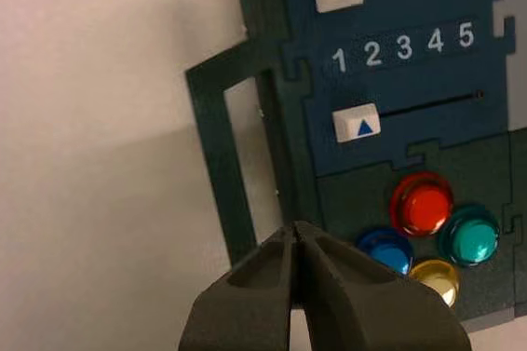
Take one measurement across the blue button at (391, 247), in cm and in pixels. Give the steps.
Actual span ≈ 2.8 cm
Opposite edges: (363, 232), (413, 260)
Apparent span = sqrt((413 - 363)^2 + (260 - 232)^2) = 57 px
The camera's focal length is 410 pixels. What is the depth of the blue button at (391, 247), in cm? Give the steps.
Depth = focal length * actual span / apparent span = 410 * 2.8 / 57 = 20.1 cm
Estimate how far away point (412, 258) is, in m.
0.203
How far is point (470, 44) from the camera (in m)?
0.189
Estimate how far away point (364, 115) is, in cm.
17.5
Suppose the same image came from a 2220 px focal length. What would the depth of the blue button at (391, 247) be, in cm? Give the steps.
Depth = focal length * actual span / apparent span = 2220 * 2.8 / 57 = 109.1 cm
